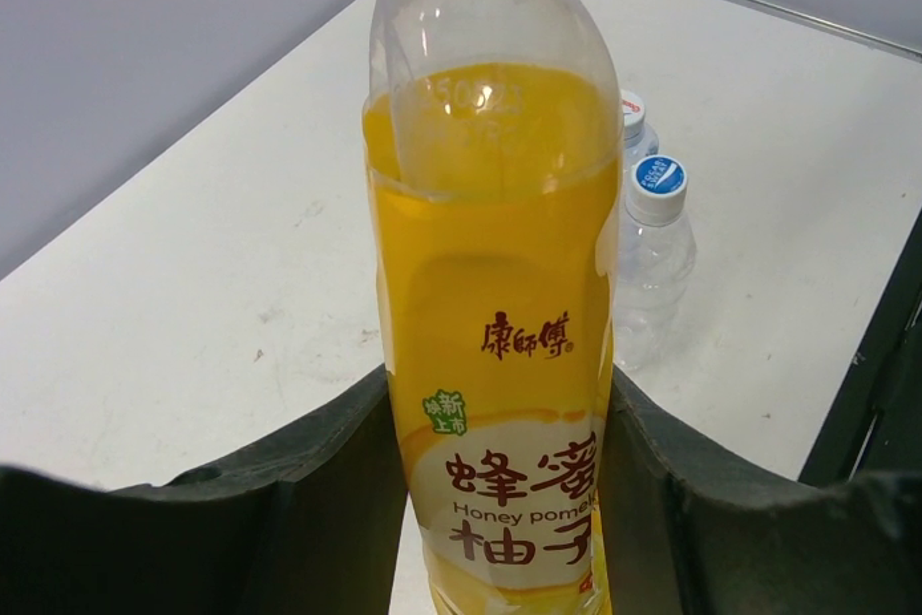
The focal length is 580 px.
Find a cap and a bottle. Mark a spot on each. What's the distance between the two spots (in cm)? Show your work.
Cap: at (658, 177), depth ≈ 29.5 cm
Bottle: at (490, 110), depth ≈ 7.9 cm
Difference across the image ≈ 8.3 cm
Depth difference = 29.5 - 7.9 = 21.6 cm
Distance = sqrt(difference across the image^2 + depth difference^2) = sqrt(8.3^2 + 21.6^2) = 23.1 cm
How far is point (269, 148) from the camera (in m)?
0.620
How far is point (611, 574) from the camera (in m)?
0.111
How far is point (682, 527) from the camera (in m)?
0.062
